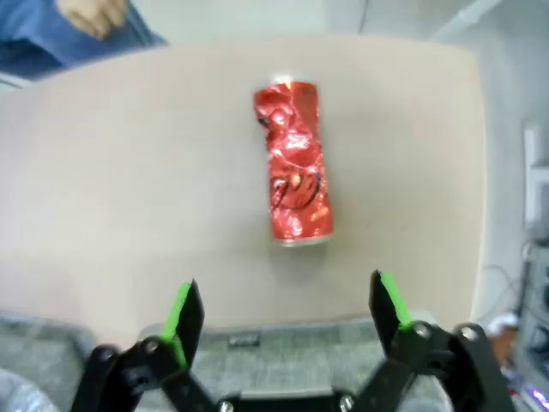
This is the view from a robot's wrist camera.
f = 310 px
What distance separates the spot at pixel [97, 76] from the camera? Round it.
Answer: Around 0.27 m.
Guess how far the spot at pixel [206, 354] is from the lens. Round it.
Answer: Around 0.27 m.
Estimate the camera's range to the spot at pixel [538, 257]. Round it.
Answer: Around 0.96 m.
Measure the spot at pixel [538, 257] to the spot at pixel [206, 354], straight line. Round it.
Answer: Around 1.36 m.
